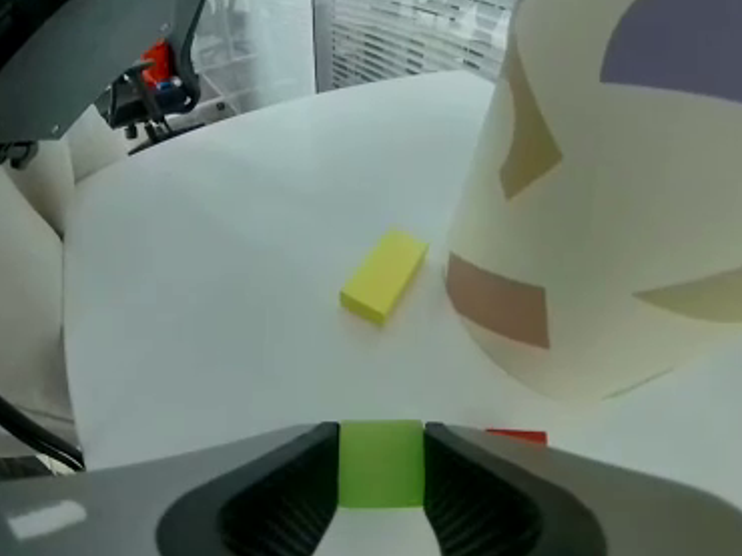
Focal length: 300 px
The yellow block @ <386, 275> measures 3.0 cm across.
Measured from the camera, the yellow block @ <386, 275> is 17.5 cm away.
